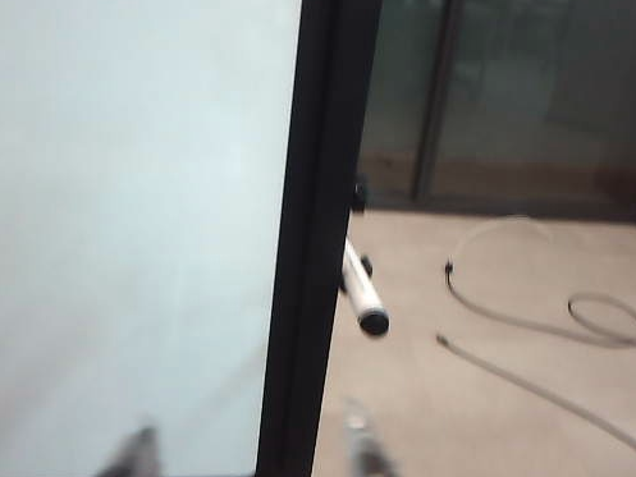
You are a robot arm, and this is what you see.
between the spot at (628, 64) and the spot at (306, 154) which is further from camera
The spot at (628, 64).
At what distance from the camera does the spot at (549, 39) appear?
223 cm.
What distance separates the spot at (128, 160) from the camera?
30 cm.
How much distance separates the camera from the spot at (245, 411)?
38 cm.
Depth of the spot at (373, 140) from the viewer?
236 cm.
